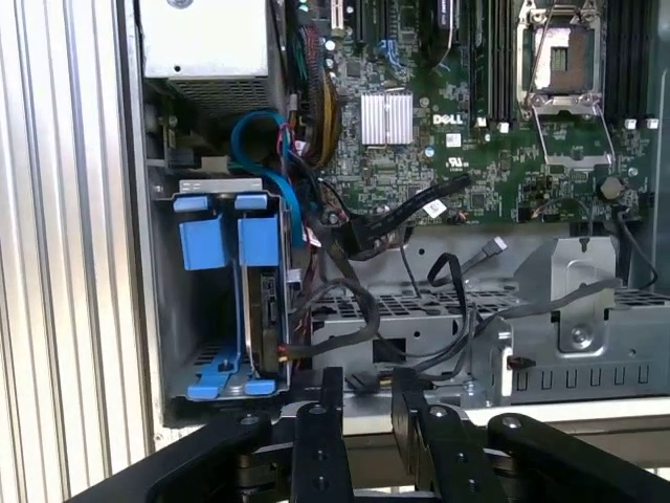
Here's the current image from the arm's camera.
**Depth-wise, the spot at pixel x=602, y=79 or the spot at pixel x=503, y=471: which comes first?**
spot at pixel x=503, y=471

**Depth-wise, the spot at pixel x=449, y=477 or the spot at pixel x=470, y=365: which comes first?**
spot at pixel x=449, y=477

**Depth-wise, the spot at pixel x=598, y=311 or the spot at pixel x=96, y=458: which comes first?**
spot at pixel x=598, y=311

**What's the distance from my viewpoint to the spot at pixel x=473, y=279, in centimeters? Digits only.**
38.5

**Estimate the true distance between the spot at pixel x=503, y=471 and the spot at pixel x=96, y=458. (in centimeters) Digits only.**
42.3

